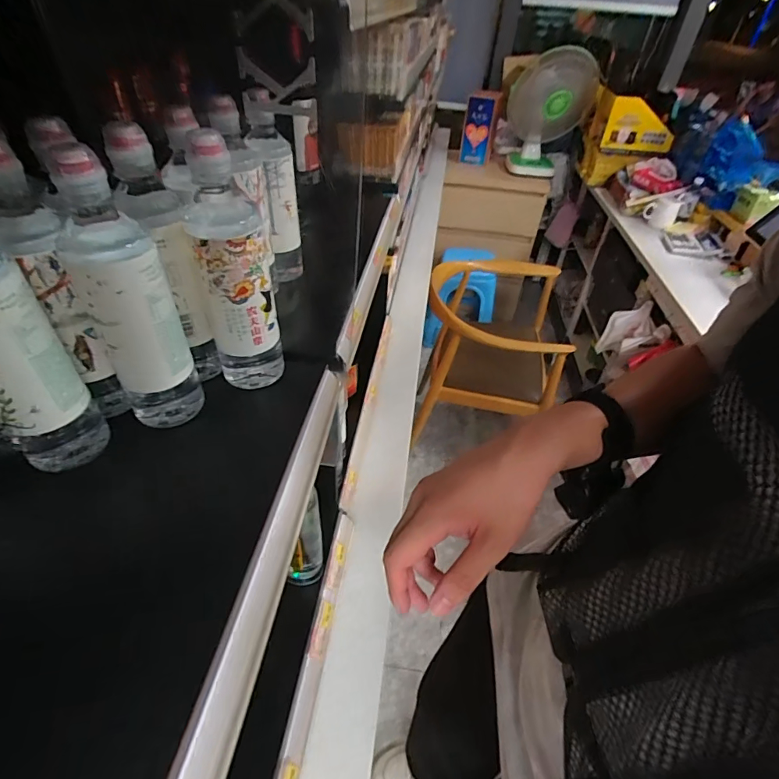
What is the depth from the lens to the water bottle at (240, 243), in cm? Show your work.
Edge pixels: (199, 128), (265, 388)
Real span across the view ≈ 24.1 cm
Apparent span = √((265 - 199)² + (388 - 128)²) = 268 px
Focal length ≈ 440 px
Depth = focal length × real span / apparent span = 440 × 24.1 / 268 = 39.6 cm
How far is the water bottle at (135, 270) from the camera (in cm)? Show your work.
Edge pixels: (57, 147), (188, 421)
Real span across the view ≈ 23.8 cm
Apparent span = √((188 - 57)² + (421 - 147)²) = 304 px
Depth = focal length × real span / apparent span = 440 × 23.8 / 304 = 34.4 cm
